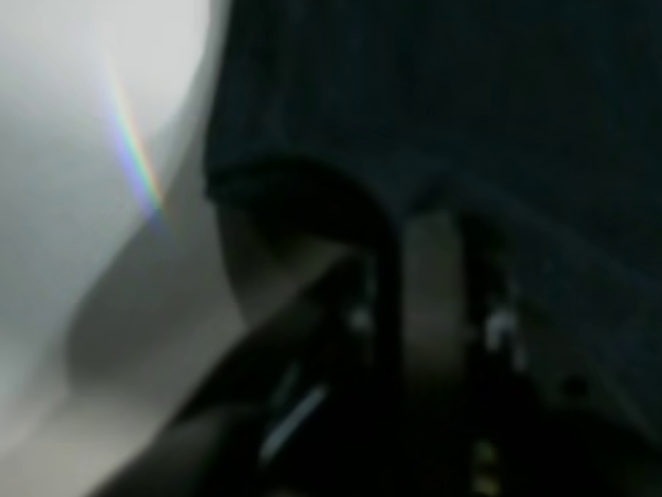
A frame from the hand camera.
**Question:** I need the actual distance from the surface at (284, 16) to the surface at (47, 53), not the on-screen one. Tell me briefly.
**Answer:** Estimated: 0.056 m.

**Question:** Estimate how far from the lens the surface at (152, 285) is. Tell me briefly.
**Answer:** It's about 0.179 m away.

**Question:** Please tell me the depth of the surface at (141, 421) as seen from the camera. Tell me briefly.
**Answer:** Approximately 0.173 m.

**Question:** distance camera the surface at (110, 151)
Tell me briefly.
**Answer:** It's about 0.186 m away.

